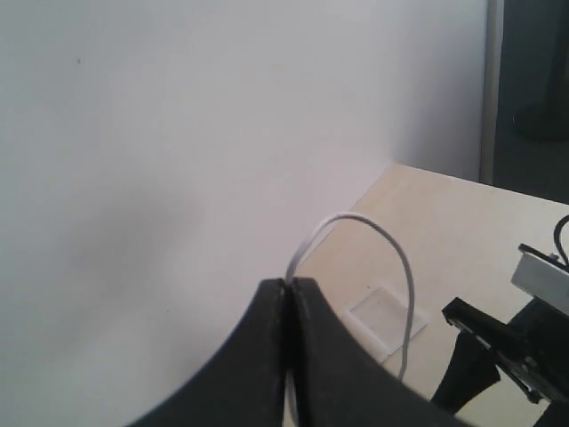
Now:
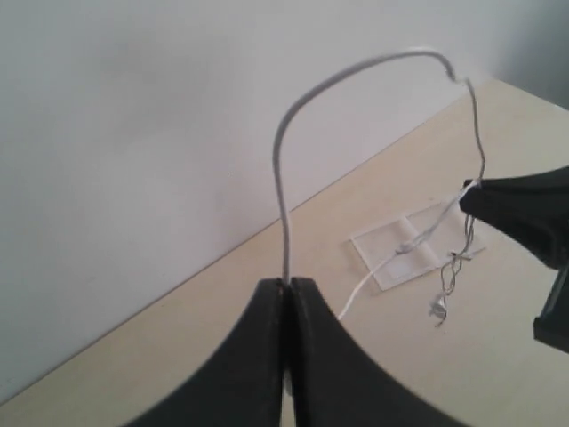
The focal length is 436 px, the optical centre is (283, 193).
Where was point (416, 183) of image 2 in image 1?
[351, 275]
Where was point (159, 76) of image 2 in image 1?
[80, 240]
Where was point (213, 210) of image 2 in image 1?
[158, 353]
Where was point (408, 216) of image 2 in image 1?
[352, 309]
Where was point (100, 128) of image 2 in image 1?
[26, 304]
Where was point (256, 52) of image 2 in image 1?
[171, 196]
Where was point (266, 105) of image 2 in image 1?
[191, 239]
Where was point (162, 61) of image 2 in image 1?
[80, 227]
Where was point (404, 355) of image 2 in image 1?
out of view
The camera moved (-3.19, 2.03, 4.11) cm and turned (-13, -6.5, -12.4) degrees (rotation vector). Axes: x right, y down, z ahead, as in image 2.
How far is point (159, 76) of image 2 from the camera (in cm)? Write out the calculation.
Same point in image 1: (80, 240)
Lens distortion: small
With the camera's turn undone = (80, 240) rotated by (13, 6.5, 12.4) degrees = (141, 103)
Disparity in y = 103 - 76 = 27 px
Pixels from centre = 103 - 193 = -90 px
Depth = (focal length × move down - pixels from centre × move ahead) / disparity = (436 × 2.03 - (-90) × 4.11) / 27 = (885.08 - (-369.9)) / 27 = 1254.98 / 27 = 46.5 cm
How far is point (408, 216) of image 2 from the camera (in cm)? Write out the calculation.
Same point in image 1: (352, 309)
Lens distortion: small
With the camera's turn undone = (352, 309) rotated by (13, 6.5, 12.4) degrees = (384, 227)
Disparity in x = 384 - 408 = -24 px
Pixels from centre = 384 - 283 = 101 px
Depth = (focal length × move right - pixels from centre × move ahead) / disparity = (436 × (-3.19) - 101 × 4.11) / (-24) = (-1390.84 - 415.11) / (-24) = -1805.95 / (-24) = 75.2 cm
